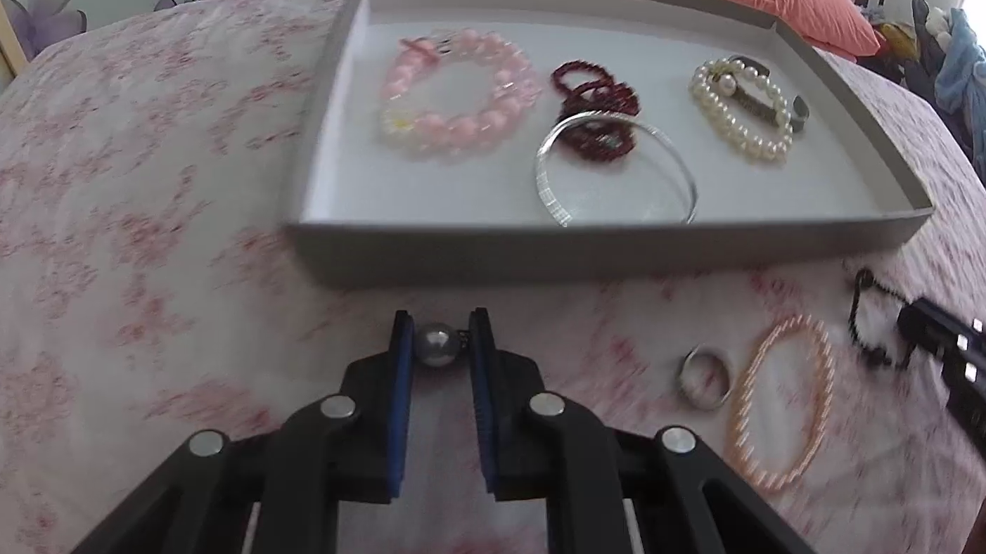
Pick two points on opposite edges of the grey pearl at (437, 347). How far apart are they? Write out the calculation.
True span ≈ 1.3 cm
Opposite edges: (437, 323), (437, 368)
Span in the image = 368 − 323 = 45 px
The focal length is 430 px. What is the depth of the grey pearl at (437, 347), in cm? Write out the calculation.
Distance from the camera = focal length × true span / span in the image = 430 × 1.3 / 45 = 12.4 cm
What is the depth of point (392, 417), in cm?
7.3
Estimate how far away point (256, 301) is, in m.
0.136
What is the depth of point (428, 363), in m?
0.121
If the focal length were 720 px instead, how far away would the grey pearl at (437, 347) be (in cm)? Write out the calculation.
Distance from the camera = focal length × true span / span in the image = 720 × 1.3 / 45 = 20.8 cm
